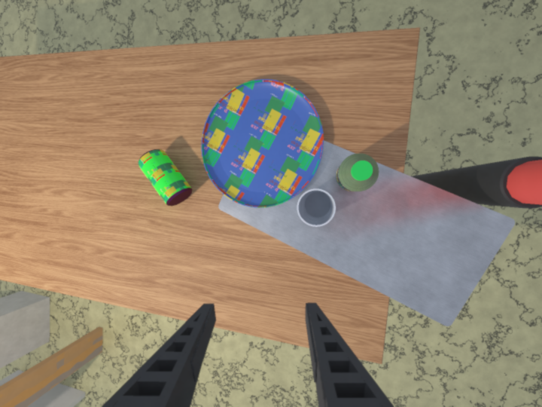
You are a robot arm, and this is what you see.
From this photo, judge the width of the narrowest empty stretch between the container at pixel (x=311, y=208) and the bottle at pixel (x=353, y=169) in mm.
27
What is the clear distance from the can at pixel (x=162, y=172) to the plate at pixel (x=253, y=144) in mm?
49
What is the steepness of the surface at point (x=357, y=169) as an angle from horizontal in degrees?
0
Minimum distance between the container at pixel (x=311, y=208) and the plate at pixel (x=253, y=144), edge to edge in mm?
12
